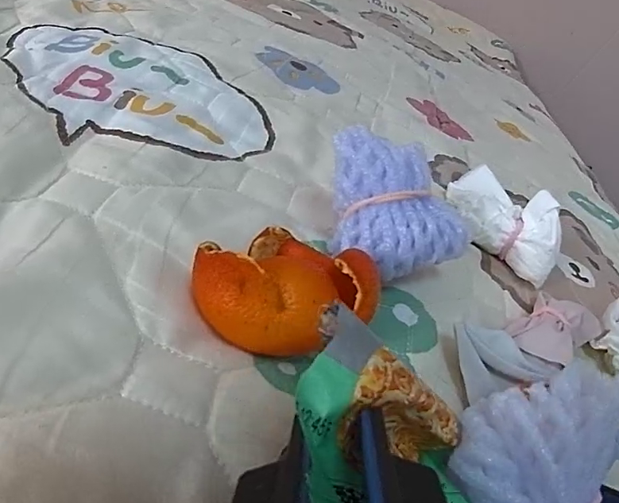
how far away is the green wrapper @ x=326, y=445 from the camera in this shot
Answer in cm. 11.3 centimeters
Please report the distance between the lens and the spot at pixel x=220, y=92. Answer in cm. 30.4 centimeters
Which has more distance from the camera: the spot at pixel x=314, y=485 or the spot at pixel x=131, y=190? The spot at pixel x=131, y=190
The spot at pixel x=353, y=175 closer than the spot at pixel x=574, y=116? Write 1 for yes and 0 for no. 1
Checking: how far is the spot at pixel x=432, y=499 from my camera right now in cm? 8.3 centimeters
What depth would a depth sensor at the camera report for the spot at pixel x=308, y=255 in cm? 17.3 centimeters
